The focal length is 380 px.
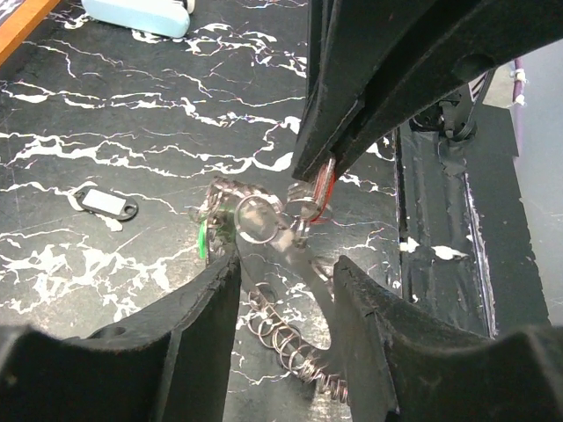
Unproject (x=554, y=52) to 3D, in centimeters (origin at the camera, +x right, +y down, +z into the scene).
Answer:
(34.5, -20.1, 46.8)

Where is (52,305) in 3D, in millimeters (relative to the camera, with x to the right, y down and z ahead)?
(-163, 67, 271)

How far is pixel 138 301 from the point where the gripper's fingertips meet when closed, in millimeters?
174

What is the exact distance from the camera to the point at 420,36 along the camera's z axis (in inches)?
3.41

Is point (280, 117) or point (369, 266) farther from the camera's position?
point (280, 117)

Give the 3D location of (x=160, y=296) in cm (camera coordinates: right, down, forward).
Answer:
(-8.9, 6.3, 28.2)

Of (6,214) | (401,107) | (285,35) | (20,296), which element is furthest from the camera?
(285,35)

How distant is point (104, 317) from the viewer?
271 mm

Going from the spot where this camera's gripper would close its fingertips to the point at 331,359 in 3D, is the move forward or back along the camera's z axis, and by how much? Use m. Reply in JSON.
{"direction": "forward", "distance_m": 0.125}

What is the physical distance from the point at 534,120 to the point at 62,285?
48.3 cm

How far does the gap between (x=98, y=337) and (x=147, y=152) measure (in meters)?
0.283

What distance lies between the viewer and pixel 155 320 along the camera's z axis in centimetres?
8.2

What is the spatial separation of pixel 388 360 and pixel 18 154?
0.357 meters

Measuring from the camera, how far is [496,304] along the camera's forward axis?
1.008 ft

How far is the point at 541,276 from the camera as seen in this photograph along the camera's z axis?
325mm

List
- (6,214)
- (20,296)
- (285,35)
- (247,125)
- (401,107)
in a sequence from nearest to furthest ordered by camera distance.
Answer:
(401,107)
(20,296)
(6,214)
(247,125)
(285,35)

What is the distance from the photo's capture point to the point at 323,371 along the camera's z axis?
27.0 cm

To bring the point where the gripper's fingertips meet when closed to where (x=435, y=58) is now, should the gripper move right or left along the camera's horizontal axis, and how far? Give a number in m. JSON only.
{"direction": "right", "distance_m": 0.034}

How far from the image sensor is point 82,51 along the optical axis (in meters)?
0.379

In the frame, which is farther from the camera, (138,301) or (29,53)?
(29,53)

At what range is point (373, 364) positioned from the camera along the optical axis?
73 mm

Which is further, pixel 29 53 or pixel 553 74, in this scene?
pixel 553 74

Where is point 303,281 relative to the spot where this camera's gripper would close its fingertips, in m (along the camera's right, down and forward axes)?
(0.016, 0.037, 0.151)

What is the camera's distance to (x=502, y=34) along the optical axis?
76 millimetres

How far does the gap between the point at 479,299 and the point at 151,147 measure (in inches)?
12.20

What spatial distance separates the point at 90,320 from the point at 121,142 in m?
0.153

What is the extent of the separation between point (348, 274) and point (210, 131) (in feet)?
0.880
